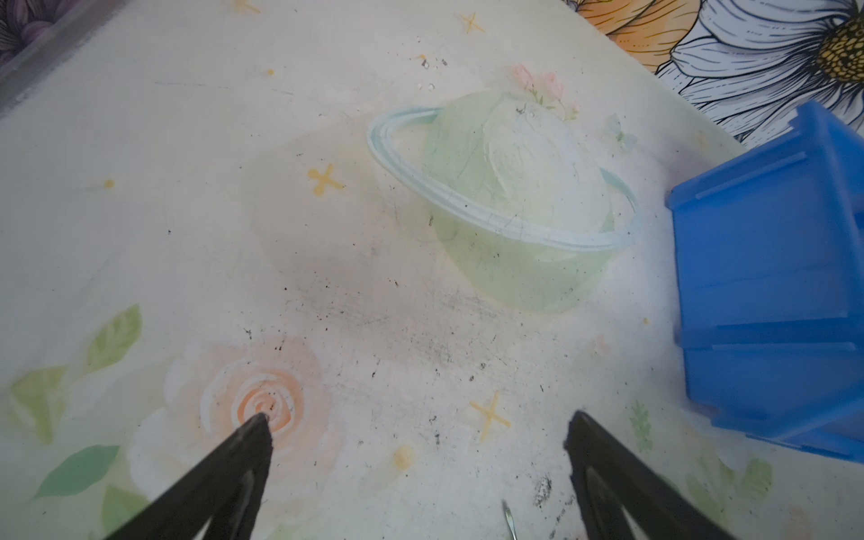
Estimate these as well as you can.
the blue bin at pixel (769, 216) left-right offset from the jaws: 28.0 centimeters right.
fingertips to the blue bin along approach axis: 16.5 centimeters.
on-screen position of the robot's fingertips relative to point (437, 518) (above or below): Above.
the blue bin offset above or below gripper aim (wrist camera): 0.9 centimeters up.
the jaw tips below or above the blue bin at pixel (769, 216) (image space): Below.
